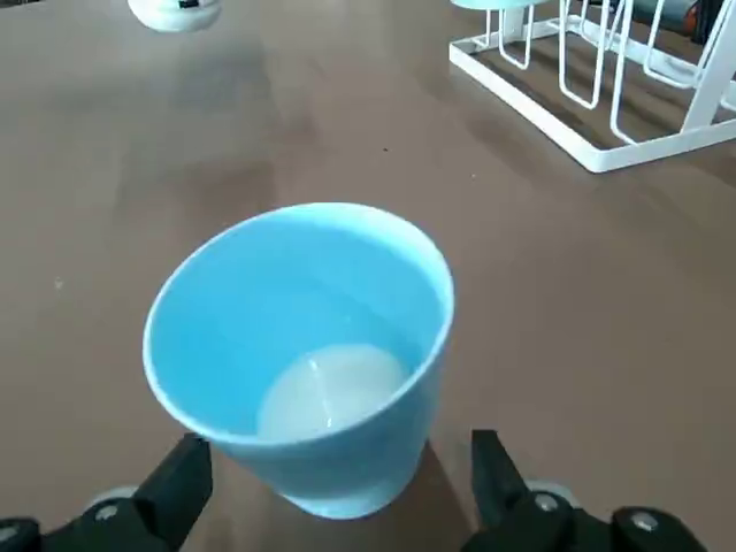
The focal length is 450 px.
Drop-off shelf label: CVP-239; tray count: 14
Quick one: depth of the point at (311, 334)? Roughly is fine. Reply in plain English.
Roughly 16 centimeters from the viewpoint.
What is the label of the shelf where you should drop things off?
CVP-239
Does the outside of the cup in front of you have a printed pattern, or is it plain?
It's plain
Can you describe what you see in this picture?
A light-blue cup sits on a brown surface between two black gripper fingers, with part of a white wire rack behind it and a white object at the top edge.
